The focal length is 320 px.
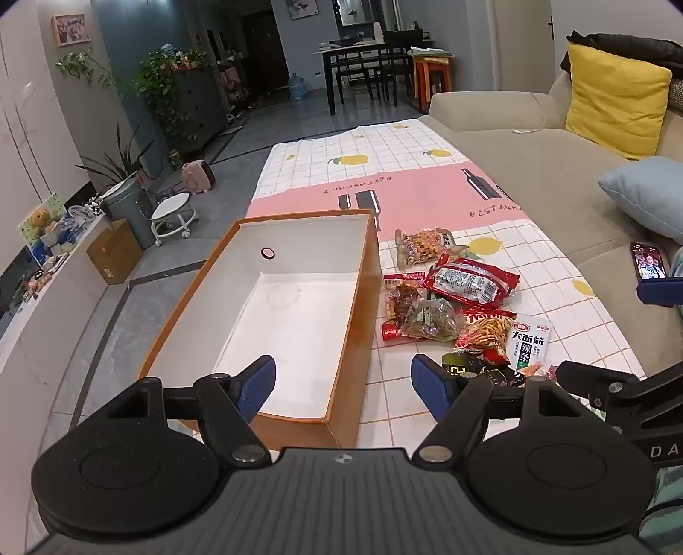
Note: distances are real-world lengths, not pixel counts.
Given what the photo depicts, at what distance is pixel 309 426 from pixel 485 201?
553mm

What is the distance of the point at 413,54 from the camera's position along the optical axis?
86.56 inches

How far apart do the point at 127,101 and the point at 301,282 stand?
8.887ft

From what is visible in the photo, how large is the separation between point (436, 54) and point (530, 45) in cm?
85.9

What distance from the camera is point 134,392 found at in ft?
0.243

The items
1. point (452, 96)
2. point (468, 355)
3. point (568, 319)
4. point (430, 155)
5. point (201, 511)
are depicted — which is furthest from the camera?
point (452, 96)

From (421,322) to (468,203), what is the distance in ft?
1.158

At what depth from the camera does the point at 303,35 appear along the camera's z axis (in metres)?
3.738

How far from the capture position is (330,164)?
0.859 metres

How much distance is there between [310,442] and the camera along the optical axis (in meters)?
0.255

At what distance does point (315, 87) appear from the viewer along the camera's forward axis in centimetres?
433.8

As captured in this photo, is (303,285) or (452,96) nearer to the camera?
(303,285)

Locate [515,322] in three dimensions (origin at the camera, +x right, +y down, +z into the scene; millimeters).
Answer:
(219, 46, 362)

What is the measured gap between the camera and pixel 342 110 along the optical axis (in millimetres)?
3184

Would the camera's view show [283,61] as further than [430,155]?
Yes

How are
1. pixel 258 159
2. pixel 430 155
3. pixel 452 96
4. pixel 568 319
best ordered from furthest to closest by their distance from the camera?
pixel 258 159 > pixel 452 96 > pixel 430 155 > pixel 568 319

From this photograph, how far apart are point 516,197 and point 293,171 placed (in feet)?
1.974

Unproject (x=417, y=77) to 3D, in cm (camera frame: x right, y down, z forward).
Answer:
(68.3, -191.1, 241.9)

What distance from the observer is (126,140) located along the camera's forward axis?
1936mm

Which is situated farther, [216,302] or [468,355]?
[216,302]

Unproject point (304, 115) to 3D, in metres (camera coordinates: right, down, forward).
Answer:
(-0.456, -1.979, 3.309)

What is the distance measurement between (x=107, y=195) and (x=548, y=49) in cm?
345.1

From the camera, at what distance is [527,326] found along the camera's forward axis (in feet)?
1.157
